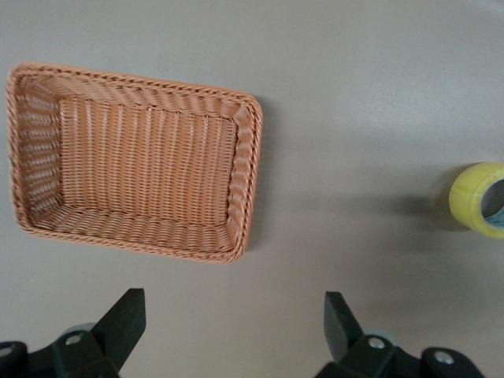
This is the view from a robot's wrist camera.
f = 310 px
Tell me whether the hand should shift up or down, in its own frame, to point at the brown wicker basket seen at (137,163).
Up.

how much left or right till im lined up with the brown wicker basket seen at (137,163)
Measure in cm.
17.5 centimetres left.

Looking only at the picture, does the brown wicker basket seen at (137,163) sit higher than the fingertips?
Yes.

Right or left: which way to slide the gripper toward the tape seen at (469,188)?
Right.

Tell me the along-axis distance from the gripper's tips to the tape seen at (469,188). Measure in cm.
28.9 centimetres.

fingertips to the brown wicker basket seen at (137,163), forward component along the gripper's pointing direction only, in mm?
324 millimetres.

